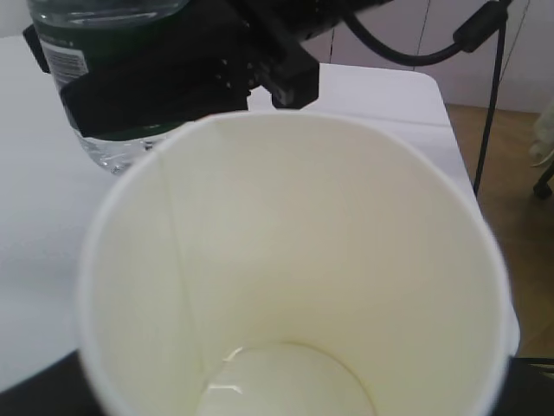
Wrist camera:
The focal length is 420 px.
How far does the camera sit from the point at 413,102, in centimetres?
46.2
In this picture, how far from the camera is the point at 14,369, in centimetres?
20.6
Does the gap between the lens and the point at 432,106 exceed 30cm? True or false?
True
